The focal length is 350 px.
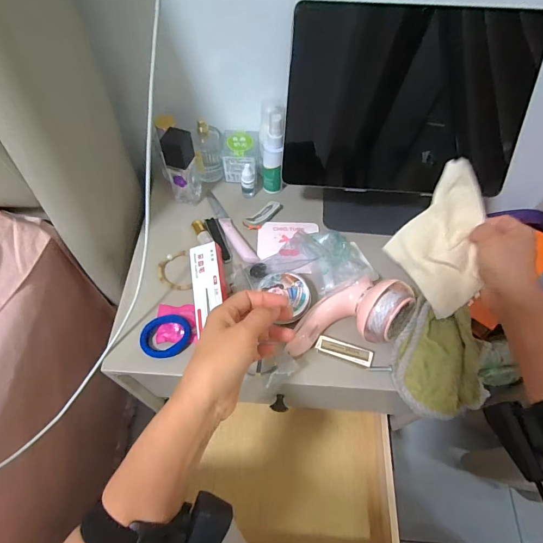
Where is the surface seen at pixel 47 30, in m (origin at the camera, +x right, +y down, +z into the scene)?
(-0.228, -0.241, 0.371)

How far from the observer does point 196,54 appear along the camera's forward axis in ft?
1.611

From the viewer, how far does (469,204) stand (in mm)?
411

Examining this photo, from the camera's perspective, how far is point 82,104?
41.1 cm

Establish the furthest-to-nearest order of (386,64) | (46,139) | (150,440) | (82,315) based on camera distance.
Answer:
(386,64) → (82,315) → (46,139) → (150,440)

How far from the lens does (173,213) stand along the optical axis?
1.750 ft

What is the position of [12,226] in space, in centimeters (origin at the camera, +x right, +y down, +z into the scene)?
(-31.8, -5.3, 42.1)

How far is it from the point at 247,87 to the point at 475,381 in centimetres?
48.8

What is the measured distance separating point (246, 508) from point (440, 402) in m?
0.389

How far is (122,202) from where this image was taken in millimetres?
494

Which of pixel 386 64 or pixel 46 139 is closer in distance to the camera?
pixel 46 139

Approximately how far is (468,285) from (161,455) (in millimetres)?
376

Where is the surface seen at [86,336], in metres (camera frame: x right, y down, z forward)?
(-0.294, 0.105, 0.532)

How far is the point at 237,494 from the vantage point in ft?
1.843

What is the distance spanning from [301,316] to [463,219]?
213mm

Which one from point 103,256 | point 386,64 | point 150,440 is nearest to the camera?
point 150,440

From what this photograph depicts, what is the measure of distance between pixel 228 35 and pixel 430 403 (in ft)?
1.717

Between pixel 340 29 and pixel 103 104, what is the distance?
2.404 meters

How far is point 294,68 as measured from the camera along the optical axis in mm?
451

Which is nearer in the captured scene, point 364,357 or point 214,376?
point 214,376

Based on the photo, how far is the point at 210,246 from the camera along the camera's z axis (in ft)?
1.517

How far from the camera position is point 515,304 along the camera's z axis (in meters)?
0.323

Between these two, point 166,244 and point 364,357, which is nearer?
point 364,357
